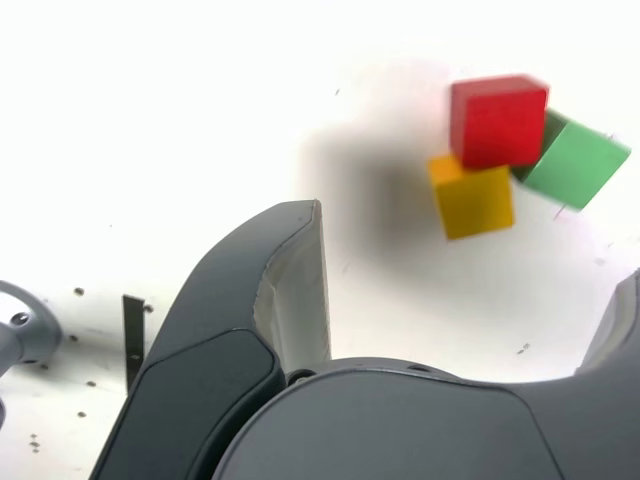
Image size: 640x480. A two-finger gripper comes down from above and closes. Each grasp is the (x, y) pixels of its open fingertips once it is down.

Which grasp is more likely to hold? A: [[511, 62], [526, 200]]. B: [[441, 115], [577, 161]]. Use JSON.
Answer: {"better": "A", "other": "finger_hits_object"}

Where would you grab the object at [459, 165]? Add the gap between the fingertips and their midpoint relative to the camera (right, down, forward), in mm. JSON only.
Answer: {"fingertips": [[491, 66], [526, 200]], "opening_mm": 90, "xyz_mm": [118, -62, 235]}

